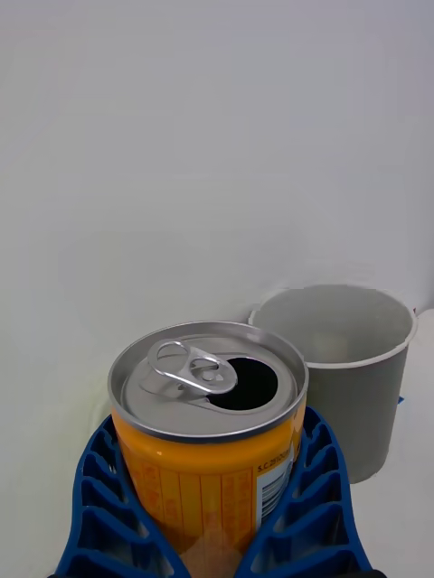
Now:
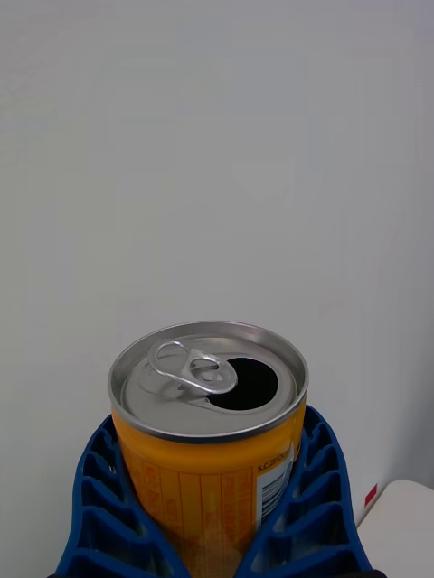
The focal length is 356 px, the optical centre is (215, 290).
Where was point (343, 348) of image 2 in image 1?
[385, 198]
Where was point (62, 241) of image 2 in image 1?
[241, 127]
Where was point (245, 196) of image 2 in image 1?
[321, 98]
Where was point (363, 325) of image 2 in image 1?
[402, 184]
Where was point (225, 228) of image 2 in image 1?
[310, 118]
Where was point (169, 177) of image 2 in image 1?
[283, 92]
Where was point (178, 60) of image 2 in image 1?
[287, 26]
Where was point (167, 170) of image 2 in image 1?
[282, 88]
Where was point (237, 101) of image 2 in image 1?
[317, 41]
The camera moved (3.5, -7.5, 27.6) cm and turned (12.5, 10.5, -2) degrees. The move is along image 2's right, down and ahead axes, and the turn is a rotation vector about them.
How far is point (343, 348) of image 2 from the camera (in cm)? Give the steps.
Same point in image 1: (385, 198)
Lens distortion: small
Corrected for the turn = (385, 198) rotated by (-12.5, -10.5, 2) degrees = (308, 285)
Disparity in y = 285 - 348 = -63 px
Pixels from centre = 285 - 290 = -5 px
Depth = (focal length × move down - pixels from centre × move ahead) / disparity = (356 × (-7.5) - (-5) × 27.6) / (-63) = (-2670 - (-138)) / (-63) = -2532 / (-63) = 40.2 cm
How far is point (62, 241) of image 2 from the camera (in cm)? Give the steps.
Same point in image 1: (241, 127)
Lens distortion: small
Corrected for the turn = (241, 127) rotated by (-12.5, -10.5, 2) degrees = (180, 213)
Disparity in x = 180 - 62 = 118 px
Pixels from centre = 180 - 215 = -35 px
Depth = (focal length × move right - pixels from centre × move ahead) / disparity = (356 × 3.5 - (-35) × 27.6) / 118 = (1246 - (-966)) / 118 = 2212 / 118 = 18.7 cm
